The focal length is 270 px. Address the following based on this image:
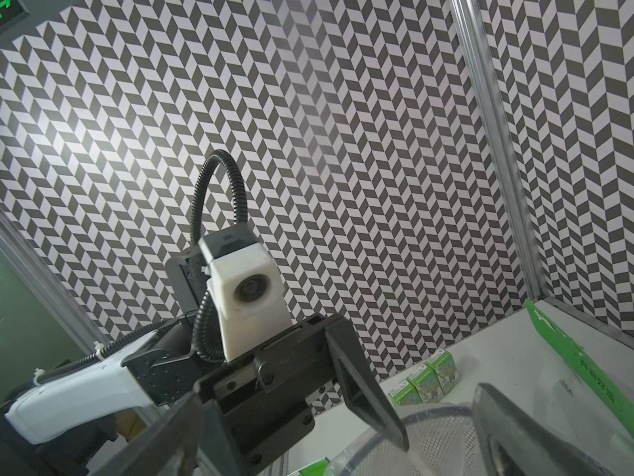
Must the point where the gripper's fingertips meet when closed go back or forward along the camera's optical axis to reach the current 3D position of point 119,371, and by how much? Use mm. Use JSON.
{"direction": "forward", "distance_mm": 145}

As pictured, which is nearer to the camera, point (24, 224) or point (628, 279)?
point (628, 279)

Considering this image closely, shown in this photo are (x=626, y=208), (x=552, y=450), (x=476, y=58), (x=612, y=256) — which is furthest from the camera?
(x=476, y=58)

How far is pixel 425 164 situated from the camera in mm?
591

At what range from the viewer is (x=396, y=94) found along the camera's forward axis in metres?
0.552

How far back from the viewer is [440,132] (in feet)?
1.893

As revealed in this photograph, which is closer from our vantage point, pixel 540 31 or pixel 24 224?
pixel 540 31

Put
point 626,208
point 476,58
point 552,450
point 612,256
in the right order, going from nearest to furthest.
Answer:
1. point 552,450
2. point 626,208
3. point 612,256
4. point 476,58

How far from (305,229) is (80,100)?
19.41 inches

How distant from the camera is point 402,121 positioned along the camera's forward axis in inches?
22.28

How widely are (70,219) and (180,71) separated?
37.6 cm

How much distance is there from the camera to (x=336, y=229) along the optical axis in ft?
2.018

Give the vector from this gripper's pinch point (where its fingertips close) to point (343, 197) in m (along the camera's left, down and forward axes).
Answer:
(-0.057, -0.136, 0.505)

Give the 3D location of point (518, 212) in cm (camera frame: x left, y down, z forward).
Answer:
(-46.6, -5.5, 62.0)

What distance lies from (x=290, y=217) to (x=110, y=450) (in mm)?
445

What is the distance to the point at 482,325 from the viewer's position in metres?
0.705

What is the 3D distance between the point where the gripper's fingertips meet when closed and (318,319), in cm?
11.0

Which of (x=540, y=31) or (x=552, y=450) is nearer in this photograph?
(x=552, y=450)

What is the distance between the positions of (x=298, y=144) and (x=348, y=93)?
137 millimetres

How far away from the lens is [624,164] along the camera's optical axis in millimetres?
382

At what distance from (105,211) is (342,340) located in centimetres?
62.4

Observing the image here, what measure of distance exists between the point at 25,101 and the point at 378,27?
682 millimetres

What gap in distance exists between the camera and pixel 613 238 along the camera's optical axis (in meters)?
0.439

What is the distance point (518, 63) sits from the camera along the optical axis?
0.478m

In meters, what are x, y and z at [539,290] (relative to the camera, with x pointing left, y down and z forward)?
(-0.564, 0.126, 0.672)

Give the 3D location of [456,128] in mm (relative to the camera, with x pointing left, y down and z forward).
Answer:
(-299, -217, 577)

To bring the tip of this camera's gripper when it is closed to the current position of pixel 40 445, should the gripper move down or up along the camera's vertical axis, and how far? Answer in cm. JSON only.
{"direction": "down", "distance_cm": 14.4}
